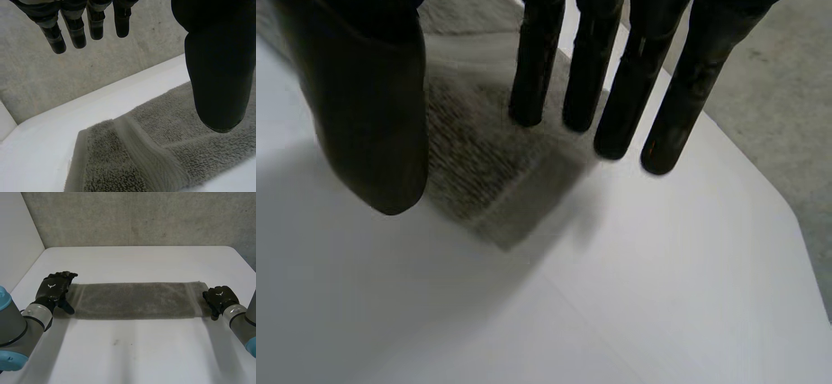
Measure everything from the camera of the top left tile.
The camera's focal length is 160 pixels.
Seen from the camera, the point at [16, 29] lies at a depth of 55 cm.
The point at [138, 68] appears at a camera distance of 71 cm.
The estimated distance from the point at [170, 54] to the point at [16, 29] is 62 cm.
